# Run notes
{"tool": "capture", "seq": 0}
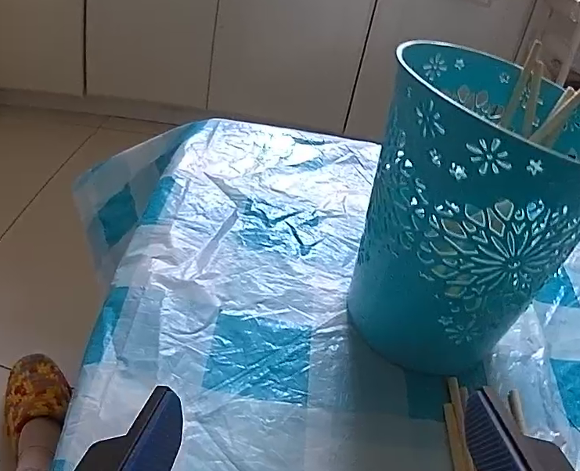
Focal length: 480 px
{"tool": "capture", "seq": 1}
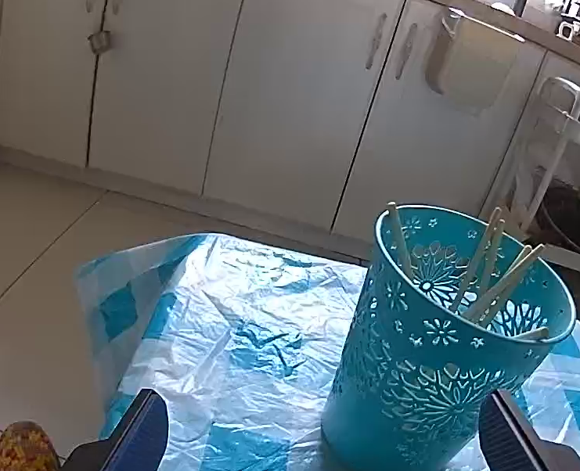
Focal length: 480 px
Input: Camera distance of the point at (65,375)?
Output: Approx. 0.800 m
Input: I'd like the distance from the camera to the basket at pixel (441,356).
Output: Approx. 0.224 m
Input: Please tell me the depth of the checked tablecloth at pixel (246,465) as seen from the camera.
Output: Approx. 0.282 m
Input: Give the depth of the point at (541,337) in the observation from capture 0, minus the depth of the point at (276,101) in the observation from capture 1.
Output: -0.876 m
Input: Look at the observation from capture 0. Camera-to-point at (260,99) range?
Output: Approx. 1.226 m
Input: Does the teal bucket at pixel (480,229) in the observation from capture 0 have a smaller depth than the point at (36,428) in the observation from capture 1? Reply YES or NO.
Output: YES
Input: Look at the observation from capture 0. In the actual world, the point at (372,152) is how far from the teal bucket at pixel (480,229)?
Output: Approx. 0.273 m
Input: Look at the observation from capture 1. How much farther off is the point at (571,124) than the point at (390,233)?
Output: Approx. 0.557 m
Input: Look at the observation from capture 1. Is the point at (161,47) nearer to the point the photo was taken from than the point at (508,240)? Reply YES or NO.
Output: NO
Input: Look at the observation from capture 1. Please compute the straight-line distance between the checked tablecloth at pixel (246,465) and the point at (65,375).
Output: Approx. 0.658 m
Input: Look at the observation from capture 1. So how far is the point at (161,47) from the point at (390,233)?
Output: Approx. 1.053 m
